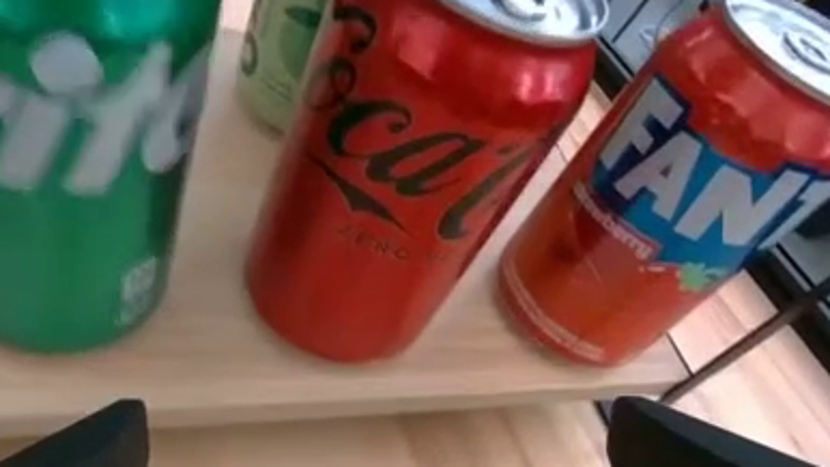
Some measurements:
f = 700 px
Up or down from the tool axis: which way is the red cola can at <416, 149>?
For pointing at the red cola can at <416, 149>, the required vertical shift in gripper coordinates is up.

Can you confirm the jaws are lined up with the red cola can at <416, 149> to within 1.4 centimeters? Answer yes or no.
No

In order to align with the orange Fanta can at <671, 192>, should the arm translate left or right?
I'm going with right.

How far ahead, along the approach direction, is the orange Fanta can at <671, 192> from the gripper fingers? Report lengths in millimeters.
The orange Fanta can at <671, 192> is 102 millimeters ahead.

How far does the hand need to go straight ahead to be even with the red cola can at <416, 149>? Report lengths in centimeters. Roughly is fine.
Approximately 6 centimeters.

